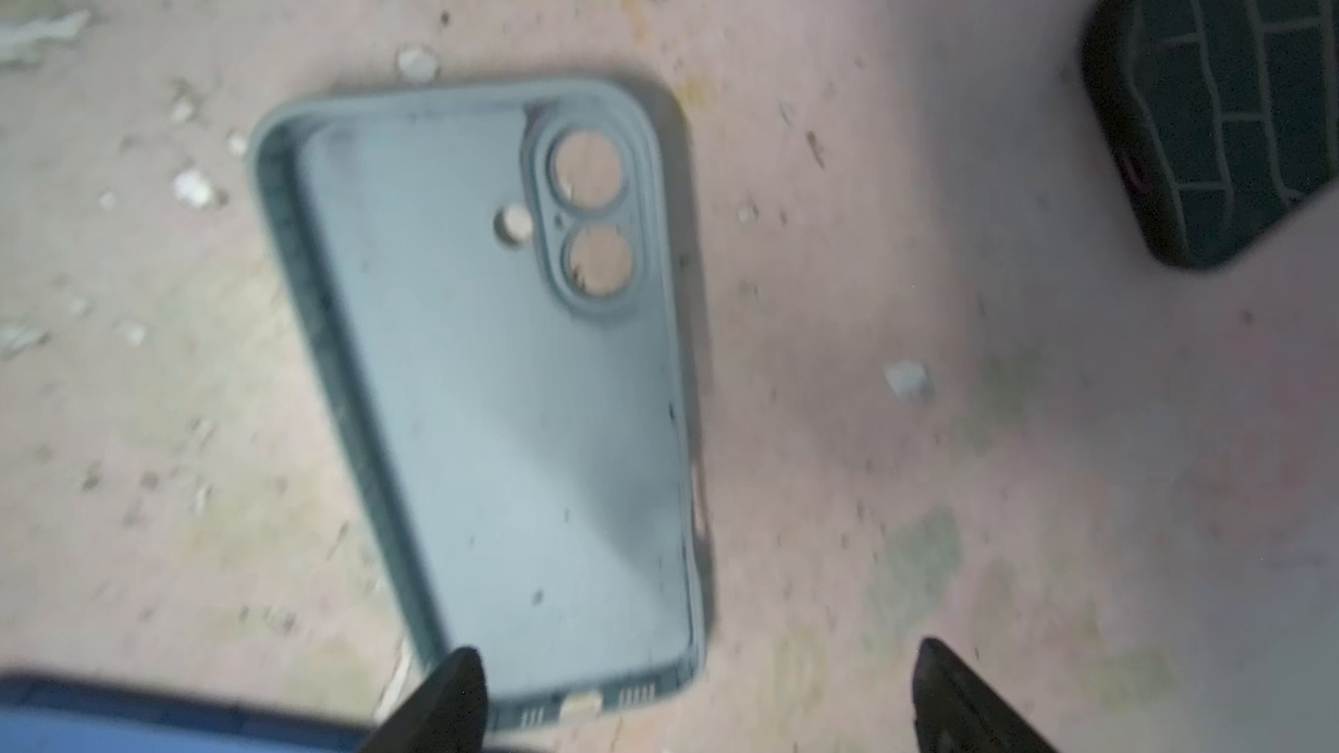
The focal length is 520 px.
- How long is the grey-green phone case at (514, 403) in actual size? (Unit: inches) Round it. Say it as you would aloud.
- Six inches.
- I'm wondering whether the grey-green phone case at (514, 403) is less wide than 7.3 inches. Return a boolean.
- True
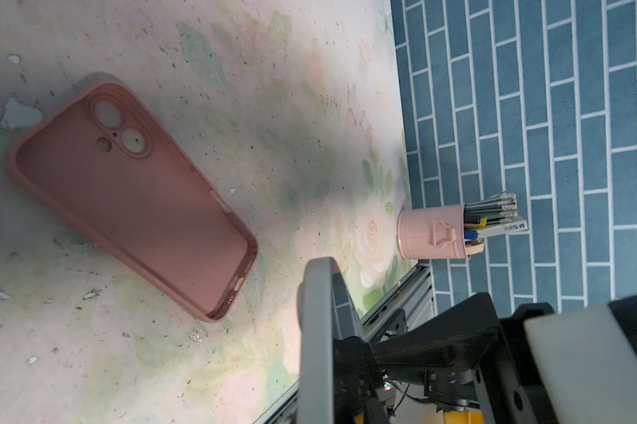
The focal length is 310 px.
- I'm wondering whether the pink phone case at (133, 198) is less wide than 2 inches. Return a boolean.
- False
